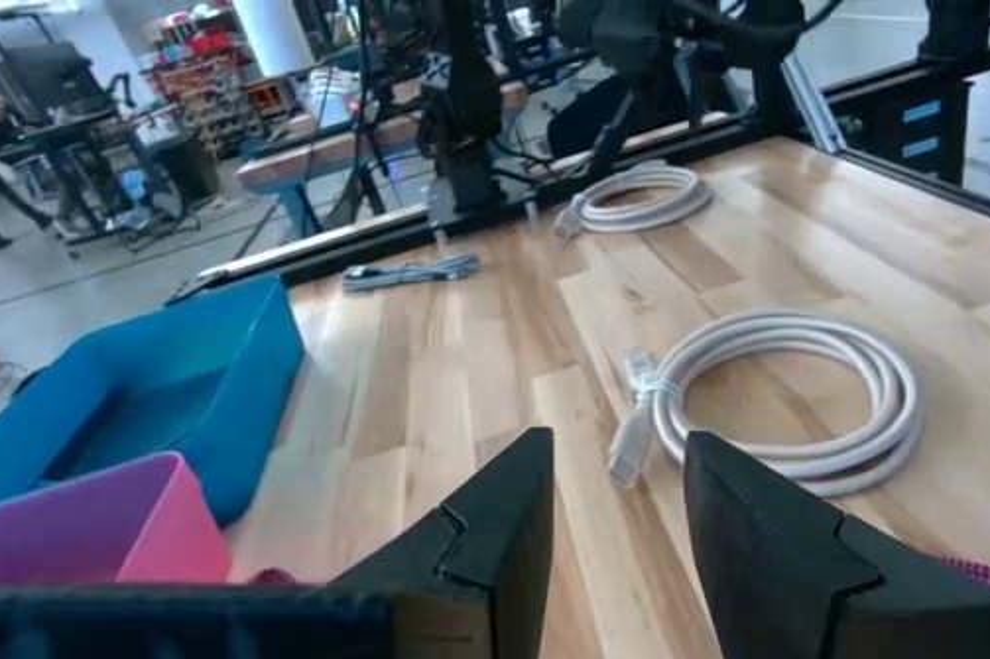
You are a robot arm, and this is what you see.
Relative to the end effector, the shallow pink plastic bin at [115, 528] falls on the left.
For the fingertips to be even with the shallow pink plastic bin at [115, 528], the arm must advance 20.2 centimetres.
The gripper, to aim squarely at the shallow pink plastic bin at [115, 528], must move in the image down.
